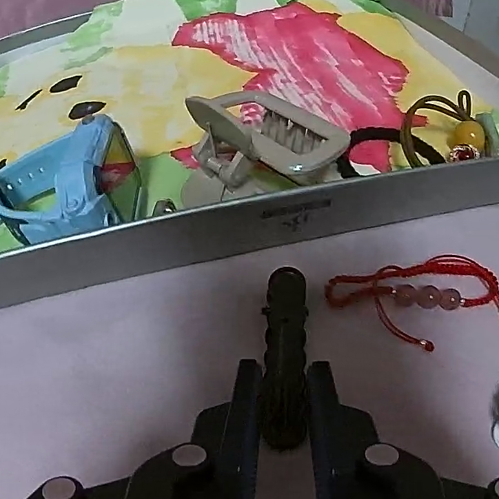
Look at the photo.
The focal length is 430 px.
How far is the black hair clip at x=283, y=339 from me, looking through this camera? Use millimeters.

127 millimeters.

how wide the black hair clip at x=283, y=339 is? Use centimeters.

1.3 centimeters.

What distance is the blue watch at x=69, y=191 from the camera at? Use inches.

4.7 inches.

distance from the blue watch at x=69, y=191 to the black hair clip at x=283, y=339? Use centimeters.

8.1 centimeters.

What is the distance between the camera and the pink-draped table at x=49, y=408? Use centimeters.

11.6 centimeters.

